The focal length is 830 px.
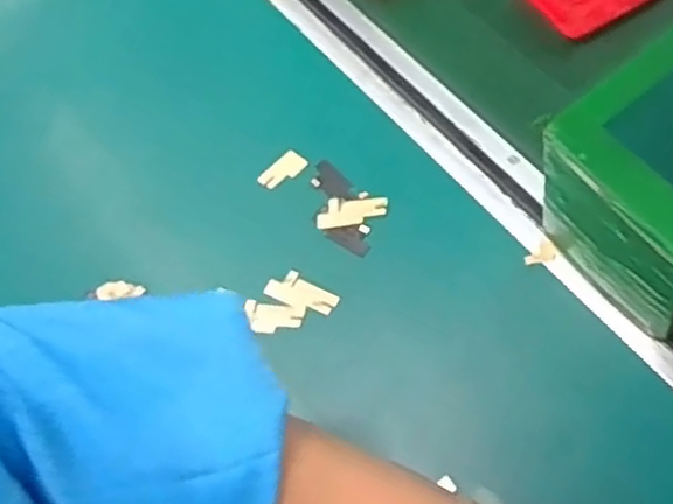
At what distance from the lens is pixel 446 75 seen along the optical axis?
0.54 m

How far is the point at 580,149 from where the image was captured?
13.98 inches

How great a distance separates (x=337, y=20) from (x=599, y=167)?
0.26m

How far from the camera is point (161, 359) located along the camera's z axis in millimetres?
315

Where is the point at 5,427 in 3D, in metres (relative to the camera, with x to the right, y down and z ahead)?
(-0.097, 0.052, 0.280)

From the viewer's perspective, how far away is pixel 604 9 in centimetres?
51.8

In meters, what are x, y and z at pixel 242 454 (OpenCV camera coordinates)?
(-0.029, 0.069, 0.304)

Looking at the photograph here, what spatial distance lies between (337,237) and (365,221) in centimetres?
1.8

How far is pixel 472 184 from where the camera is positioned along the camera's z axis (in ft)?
1.56

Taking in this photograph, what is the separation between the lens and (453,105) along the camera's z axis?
506 millimetres

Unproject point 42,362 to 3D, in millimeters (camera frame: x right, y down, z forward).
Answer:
(-94, 35, 302)

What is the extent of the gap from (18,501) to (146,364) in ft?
0.19

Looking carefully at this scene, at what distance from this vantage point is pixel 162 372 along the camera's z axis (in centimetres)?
31.2

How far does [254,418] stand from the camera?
310 millimetres

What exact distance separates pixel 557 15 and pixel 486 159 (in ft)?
0.39

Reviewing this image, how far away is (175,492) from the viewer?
0.29 m
